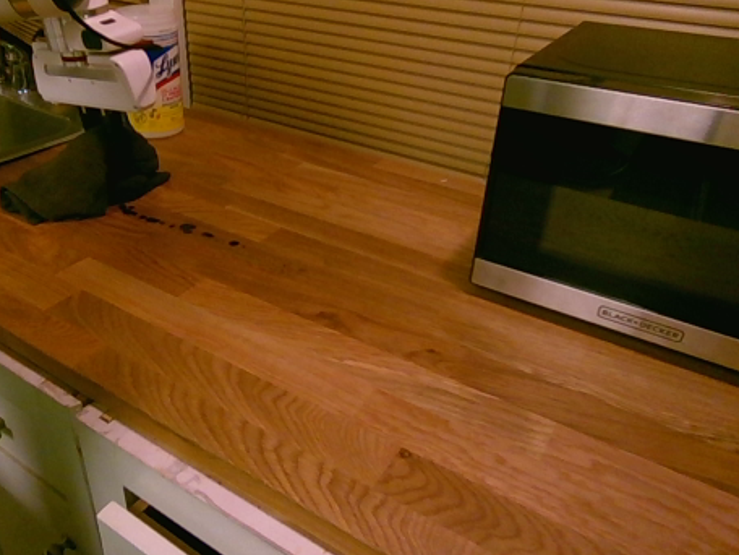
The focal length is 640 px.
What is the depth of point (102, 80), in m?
0.81
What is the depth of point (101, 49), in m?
0.76
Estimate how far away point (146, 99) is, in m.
0.80
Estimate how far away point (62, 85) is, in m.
0.86
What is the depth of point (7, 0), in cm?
67.6
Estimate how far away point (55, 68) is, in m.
0.86
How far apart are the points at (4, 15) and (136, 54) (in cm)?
15.4
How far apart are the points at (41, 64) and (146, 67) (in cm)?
17.6
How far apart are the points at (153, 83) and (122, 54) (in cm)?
5.1
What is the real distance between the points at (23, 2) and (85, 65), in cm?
14.6
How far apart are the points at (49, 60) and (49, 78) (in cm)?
2.7
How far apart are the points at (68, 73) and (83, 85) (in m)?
0.03
